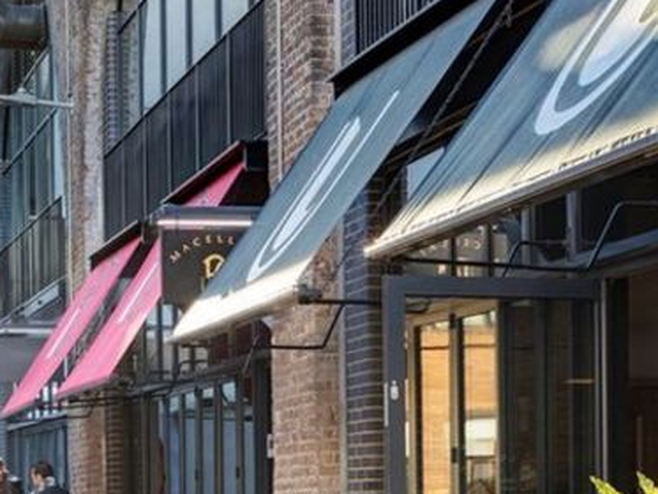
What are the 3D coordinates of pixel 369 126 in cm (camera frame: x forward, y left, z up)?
(1080, -21, 62)

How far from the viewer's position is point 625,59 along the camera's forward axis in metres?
6.81

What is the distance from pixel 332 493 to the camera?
12.8m

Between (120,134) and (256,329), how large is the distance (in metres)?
5.73

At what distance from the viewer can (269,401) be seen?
1672cm

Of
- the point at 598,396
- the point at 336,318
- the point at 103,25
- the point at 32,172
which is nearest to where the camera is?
the point at 598,396

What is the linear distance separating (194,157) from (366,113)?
22.6ft

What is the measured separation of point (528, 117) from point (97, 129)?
1547cm

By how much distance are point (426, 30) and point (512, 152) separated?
4198 mm

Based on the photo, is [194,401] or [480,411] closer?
[480,411]

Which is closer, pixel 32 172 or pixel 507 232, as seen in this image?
pixel 507 232

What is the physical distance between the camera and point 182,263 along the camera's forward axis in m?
14.2

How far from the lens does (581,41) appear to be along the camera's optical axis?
7810 millimetres

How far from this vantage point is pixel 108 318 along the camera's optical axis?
1905 cm

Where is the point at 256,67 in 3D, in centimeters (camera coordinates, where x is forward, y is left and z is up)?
(1588, 55, 135)

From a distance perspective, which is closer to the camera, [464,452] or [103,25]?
[464,452]

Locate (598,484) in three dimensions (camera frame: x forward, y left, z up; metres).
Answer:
(7.46, -0.96, -0.85)

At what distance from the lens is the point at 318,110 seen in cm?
1338

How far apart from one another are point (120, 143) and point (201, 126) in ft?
13.6

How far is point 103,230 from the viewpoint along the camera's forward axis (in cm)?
2236

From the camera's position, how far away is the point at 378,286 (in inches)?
482

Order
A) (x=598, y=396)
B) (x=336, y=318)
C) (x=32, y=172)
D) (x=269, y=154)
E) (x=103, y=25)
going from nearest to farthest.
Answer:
1. (x=598, y=396)
2. (x=336, y=318)
3. (x=269, y=154)
4. (x=103, y=25)
5. (x=32, y=172)

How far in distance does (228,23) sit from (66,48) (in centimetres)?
733
